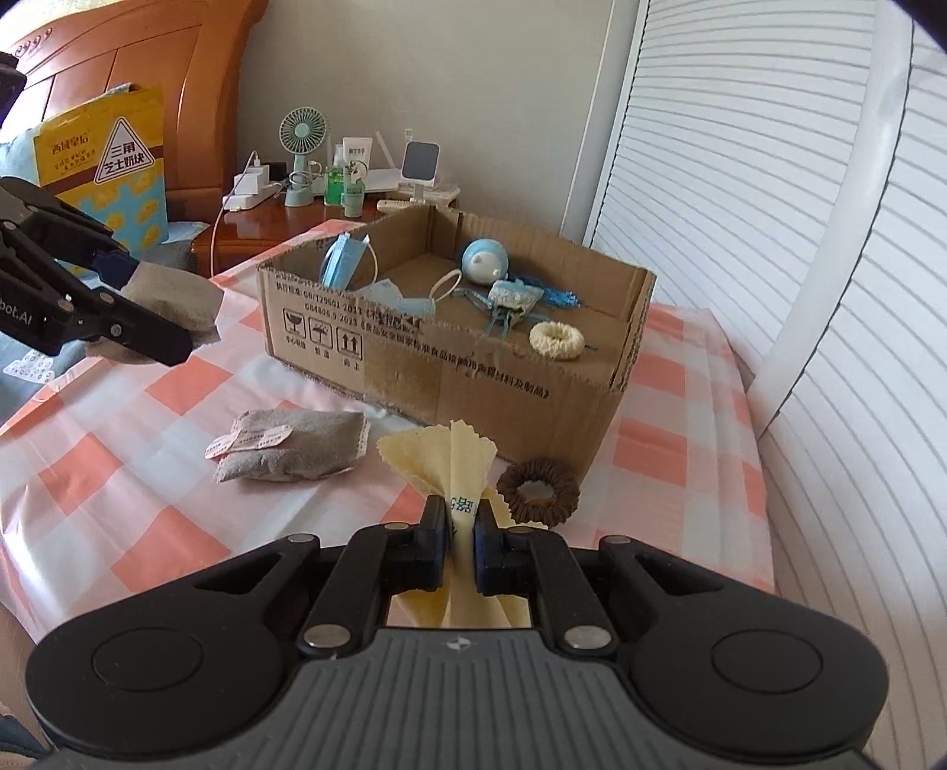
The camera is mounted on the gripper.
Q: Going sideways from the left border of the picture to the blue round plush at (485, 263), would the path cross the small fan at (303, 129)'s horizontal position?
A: yes
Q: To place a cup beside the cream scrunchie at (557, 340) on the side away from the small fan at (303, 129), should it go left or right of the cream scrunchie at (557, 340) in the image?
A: right
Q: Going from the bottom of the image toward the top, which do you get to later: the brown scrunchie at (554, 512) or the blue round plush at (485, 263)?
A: the blue round plush
